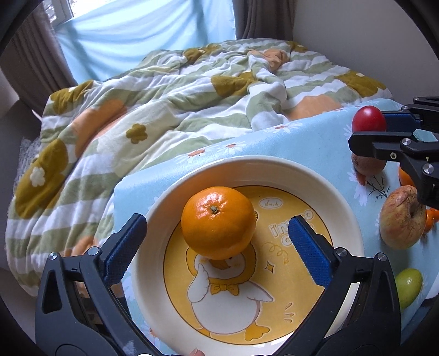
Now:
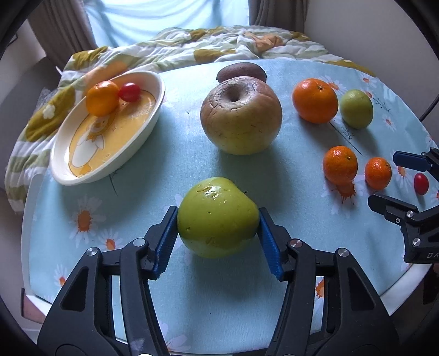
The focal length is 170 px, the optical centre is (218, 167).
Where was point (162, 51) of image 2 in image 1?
[164, 81]
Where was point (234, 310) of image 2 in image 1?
out of view
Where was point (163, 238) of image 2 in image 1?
on the gripper
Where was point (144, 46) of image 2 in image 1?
[140, 76]
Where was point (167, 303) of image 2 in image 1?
out of view
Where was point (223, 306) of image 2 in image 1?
out of view
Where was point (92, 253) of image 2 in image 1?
on the gripper
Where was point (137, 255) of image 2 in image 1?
on the gripper
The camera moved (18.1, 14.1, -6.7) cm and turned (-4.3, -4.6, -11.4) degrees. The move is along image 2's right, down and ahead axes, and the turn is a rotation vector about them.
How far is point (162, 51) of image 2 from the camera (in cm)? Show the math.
In image 1: (164, 81)
Lens distortion: too large to triangulate
Estimated depth ≈ 66.5 cm
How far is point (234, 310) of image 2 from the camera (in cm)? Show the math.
In image 1: out of view, so can't triangulate
Estimated depth ≈ 9.7 cm
